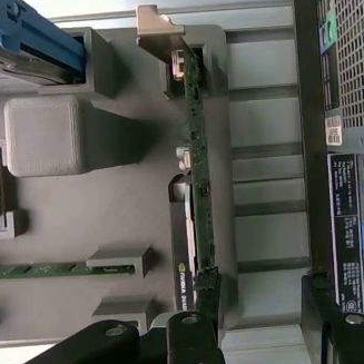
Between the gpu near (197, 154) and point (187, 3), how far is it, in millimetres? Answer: approx 124 mm
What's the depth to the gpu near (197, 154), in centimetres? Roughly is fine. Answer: It's about 23 cm away.
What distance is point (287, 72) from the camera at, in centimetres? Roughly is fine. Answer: Estimated at 29 cm.
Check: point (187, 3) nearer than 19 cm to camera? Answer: Nope.
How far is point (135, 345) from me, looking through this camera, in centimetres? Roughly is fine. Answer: About 10 cm from the camera.
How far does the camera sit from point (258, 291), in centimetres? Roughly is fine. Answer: Roughly 31 cm.
